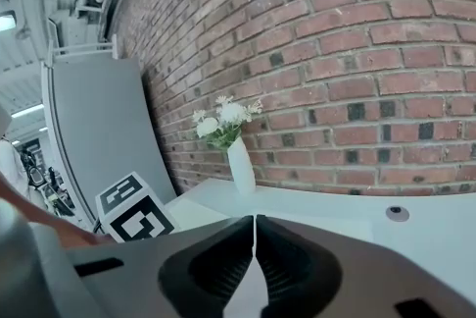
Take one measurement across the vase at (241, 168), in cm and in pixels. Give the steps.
Real span ≈ 18.8 cm
Edge pixels: (234, 140), (248, 194)
Span in the image = √((248 − 234)² + (194 − 140)²) = 56 px
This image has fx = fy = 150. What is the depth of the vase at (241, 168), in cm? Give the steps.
Distance from the camera = focal length × real span / span in the image = 150 × 18.8 / 56 = 50.4 cm
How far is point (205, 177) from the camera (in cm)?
72.6
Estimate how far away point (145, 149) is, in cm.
72.9
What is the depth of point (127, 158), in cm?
64.1
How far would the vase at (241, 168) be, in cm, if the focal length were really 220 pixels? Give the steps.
Distance from the camera = focal length × real span / span in the image = 220 × 18.8 / 56 = 73.9 cm
